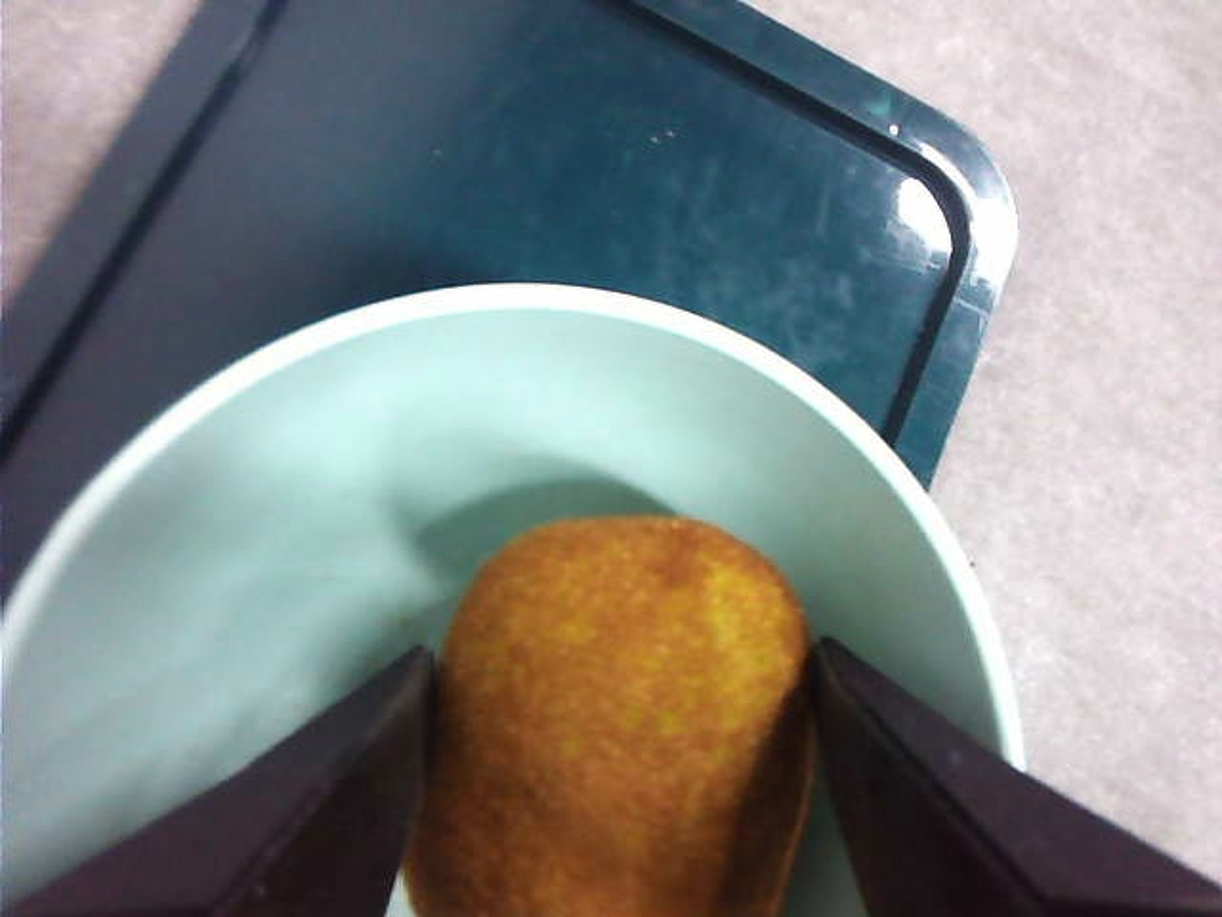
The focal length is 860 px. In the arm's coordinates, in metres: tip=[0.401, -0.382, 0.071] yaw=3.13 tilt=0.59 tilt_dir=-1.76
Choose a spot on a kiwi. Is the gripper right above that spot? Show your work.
Kiwi: at (611, 719)
Where the gripper would land: (632, 668)
Offset right in the picture ≈ -0.005 m
Offset up in the picture ≈ -0.005 m
Picture right, in the arm's axes = (cos(yaw), sin(yaw)) = (cos(3.13), sin(3.13)) = (-1.000, 0.012)
Picture up, in the arm's axes = (-sin(yaw), cos(yaw)) = (-0.012, -1.000)
Move = offset right * picture right + offset up * picture up = -0.005 * (-1.000, 0.012) + (-0.005) * (-0.012, -1.000) = (0.005, 0.005) m
Goal = tip + move = (0.401, -0.382) + (0.005, 0.005) = (0.406, -0.377) m
Distance to move = sqrt(0.005^2 + 0.005^2) = 0.007 m
Lined up (within 0.02 m)? 0.007 < 0.02, so yes
